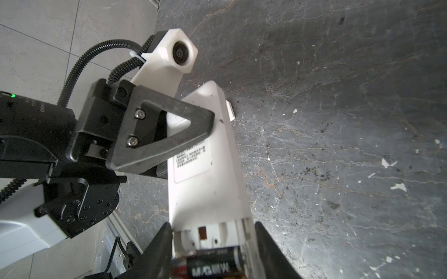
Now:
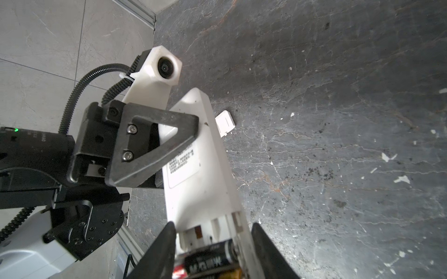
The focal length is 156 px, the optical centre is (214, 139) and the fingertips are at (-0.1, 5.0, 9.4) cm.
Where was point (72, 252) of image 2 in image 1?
[64, 229]
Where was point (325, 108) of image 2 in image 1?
[330, 107]
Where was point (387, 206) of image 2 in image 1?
[381, 212]
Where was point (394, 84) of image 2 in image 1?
[404, 89]
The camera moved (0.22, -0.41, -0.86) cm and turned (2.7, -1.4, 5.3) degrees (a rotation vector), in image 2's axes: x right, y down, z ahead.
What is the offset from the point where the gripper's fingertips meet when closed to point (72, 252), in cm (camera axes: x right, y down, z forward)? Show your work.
Match in image 1: (64, 229)
Lens distortion: small
With the camera's turn undone = (64, 229) rotated by (-2.7, 1.4, -5.3) degrees = (76, 250)
Shift in x = 76 - 72 = 4 px, too small to triangulate
Depth by eye ≈ 19.0 cm
Right of the camera ≈ -17.3 cm
Down from the camera ≈ 12.9 cm
From the fingertips = (right, down, depth) - fingertips = (-17.3, 12.9, 19.0) - (-0.1, 5.0, 9.4) = (-17.2, 7.9, 9.6) cm
If I closed now, would that point be between the fingertips? no
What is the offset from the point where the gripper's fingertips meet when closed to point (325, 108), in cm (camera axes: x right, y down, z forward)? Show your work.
Match in image 1: (330, 107)
Lens distortion: small
With the camera's turn undone = (330, 107) rotated by (-2.7, 1.4, -5.3) degrees = (332, 103)
Shift in x = 332 - 325 = 7 px, too small to triangulate
Depth by eye ≈ 21.5 cm
Right of the camera ≈ 15.4 cm
Down from the camera ≈ -4.1 cm
From the fingertips = (right, down, depth) - fingertips = (15.4, -4.1, 21.5) - (-0.1, 5.0, 9.4) = (15.5, -9.1, 12.1) cm
If I closed now, would that point be between the fingertips? no
